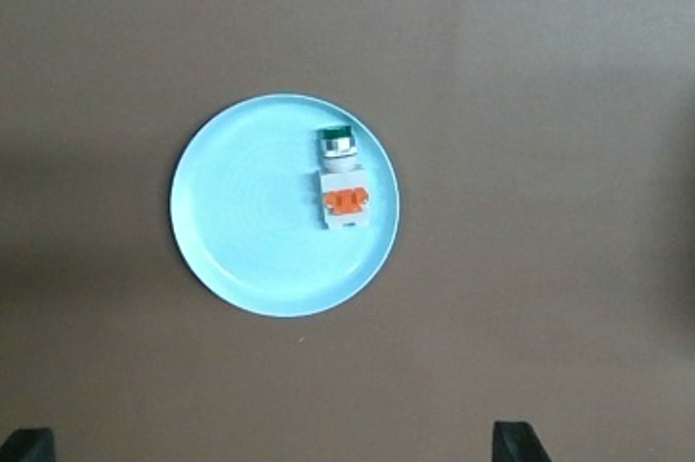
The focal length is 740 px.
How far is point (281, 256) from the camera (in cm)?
62.3
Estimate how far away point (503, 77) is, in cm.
60.2
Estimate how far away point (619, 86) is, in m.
0.605
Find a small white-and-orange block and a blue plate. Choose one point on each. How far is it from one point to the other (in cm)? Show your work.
Small white-and-orange block: pixel (344, 197), depth ~ 58.6 cm
Blue plate: pixel (264, 243), depth ~ 62.0 cm
Offset across the image ~ 7.7 cm
Depth offset = 62.0 - 58.6 = 3.4 cm
Straight-line distance = sqrt(offset across the image**2 + depth offset**2) = sqrt(7.7**2 + 3.4**2) = 8.4 cm
